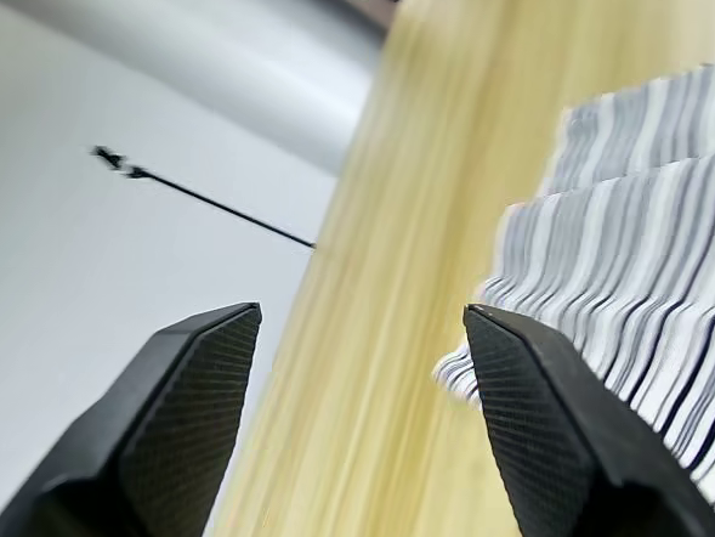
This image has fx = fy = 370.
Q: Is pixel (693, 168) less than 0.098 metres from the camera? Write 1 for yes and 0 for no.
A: 0
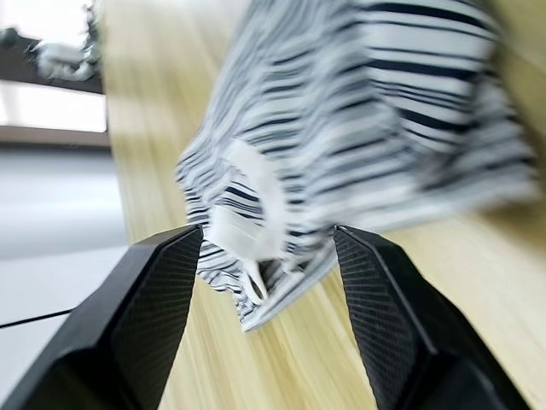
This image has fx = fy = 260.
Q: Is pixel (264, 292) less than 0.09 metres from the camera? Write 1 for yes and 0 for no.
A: 0
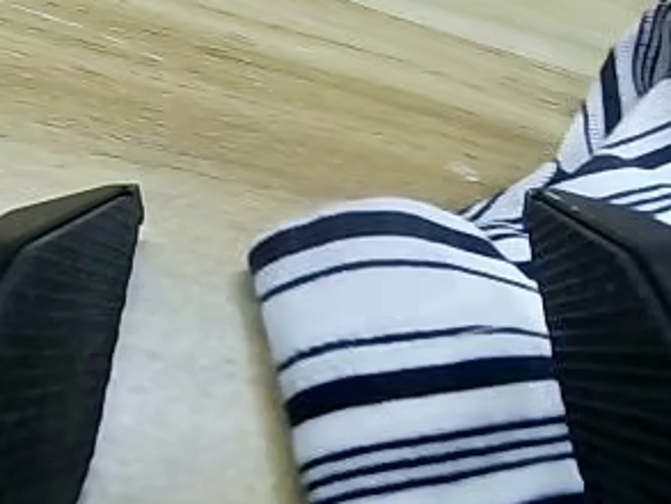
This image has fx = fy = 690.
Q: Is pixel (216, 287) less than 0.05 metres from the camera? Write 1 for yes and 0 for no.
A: 0
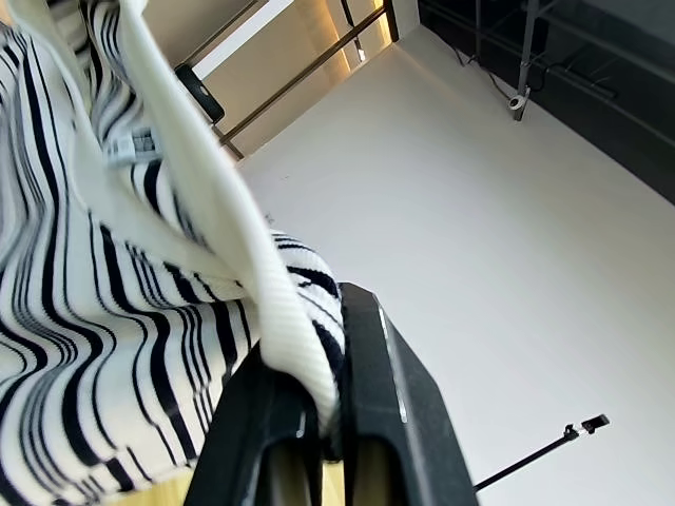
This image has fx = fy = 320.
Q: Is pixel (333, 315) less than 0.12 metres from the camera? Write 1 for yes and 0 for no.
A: 1
